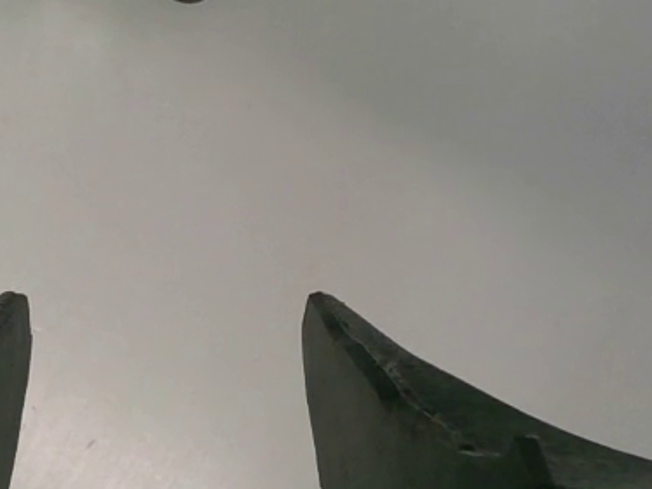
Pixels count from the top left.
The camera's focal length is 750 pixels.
From the viewpoint of this photo, the surface at [562, 221] is 0.30 meters away.
Straight-line distance, the surface at [562, 221] to the surface at [392, 127]: 0.07 meters.
The surface at [392, 127] lies at roughly 0.29 meters from the camera.
